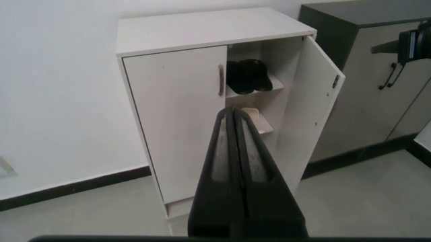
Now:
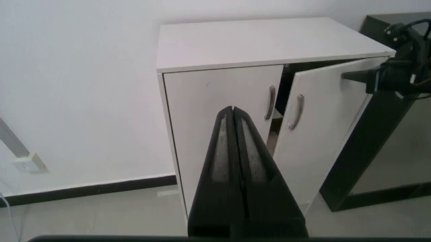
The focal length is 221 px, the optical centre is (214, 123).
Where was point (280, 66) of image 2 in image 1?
[224, 47]
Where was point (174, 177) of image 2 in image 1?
[148, 167]
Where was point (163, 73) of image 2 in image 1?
[123, 57]
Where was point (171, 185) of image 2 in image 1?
[145, 176]
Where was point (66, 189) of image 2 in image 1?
[38, 191]
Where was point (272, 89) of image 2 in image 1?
[220, 67]
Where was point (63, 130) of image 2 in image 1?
[30, 130]
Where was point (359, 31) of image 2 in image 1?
[296, 18]
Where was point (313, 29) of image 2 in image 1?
[254, 17]
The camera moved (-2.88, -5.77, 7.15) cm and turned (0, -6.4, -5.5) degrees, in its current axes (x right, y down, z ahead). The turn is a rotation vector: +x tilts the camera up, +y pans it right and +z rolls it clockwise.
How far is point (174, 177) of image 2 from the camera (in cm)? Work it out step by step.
Same point in image 1: (148, 167)
Lens distortion: small
With the camera's turn undone = (148, 167) rotated by (0, 6.4, 5.5) degrees = (170, 161)
Disparity in y = 161 - 177 = -16 px
Pixels from centre = 161 - 123 = 38 px
Depth = (focal length * move down - pixels from centre * move ahead) / disparity = (221 * (-5.77) - 38 * 7.15) / (-16) = (-1275.17 - 271.7) / (-16) = -1546.87 / (-16) = 96.7 cm
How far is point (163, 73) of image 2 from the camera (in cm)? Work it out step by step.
Same point in image 1: (123, 57)
Lens distortion: small
With the camera's turn undone = (123, 57) rotated by (0, 6.4, 5.5) degrees = (157, 52)
Disparity in y = 52 - 73 = -21 px
Pixels from centre = 52 - 123 = -71 px
Depth = (focal length * move down - pixels from centre * move ahead) / disparity = (221 * (-5.77) - (-71) * 7.15) / (-21) = (-1275.17 - (-507.65)) / (-21) = -767.52 / (-21) = 36.5 cm
